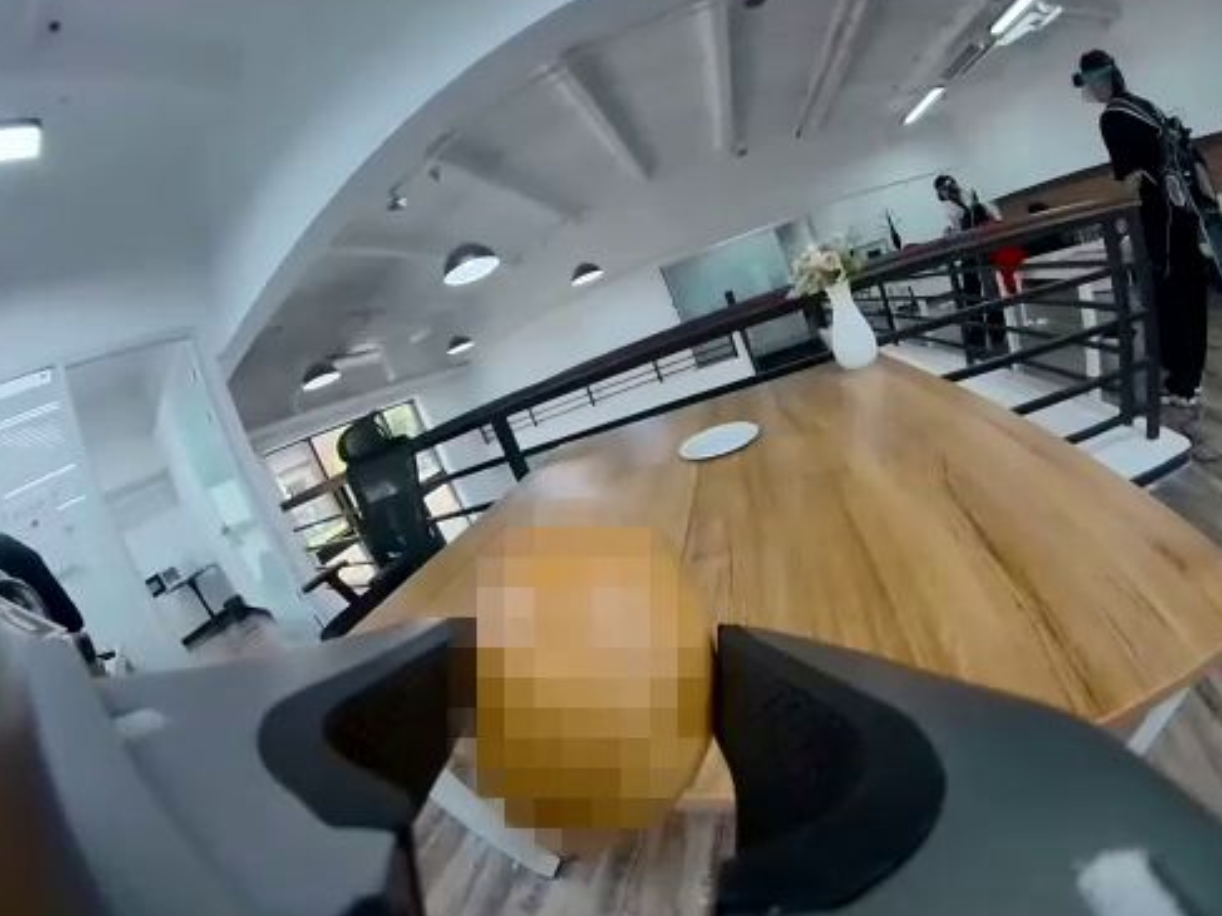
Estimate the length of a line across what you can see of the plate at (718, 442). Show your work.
Physical span ~ 15.2 cm
Edge pixels: (681, 454), (757, 428)
Span in pixels = sqrt((757 - 681)**2 + (454 - 428)**2) = 80 px
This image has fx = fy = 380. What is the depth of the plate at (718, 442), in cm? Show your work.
Distance = focal length * physical span / span in pixels = 380 * 15.2 / 80 = 72.2 cm
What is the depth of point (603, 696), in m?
0.076
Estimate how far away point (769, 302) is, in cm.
102.3
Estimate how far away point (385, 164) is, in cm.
131.5
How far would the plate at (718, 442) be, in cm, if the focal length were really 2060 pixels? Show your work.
Distance = focal length * physical span / span in pixels = 2060 * 15.2 / 80 = 391.4 cm
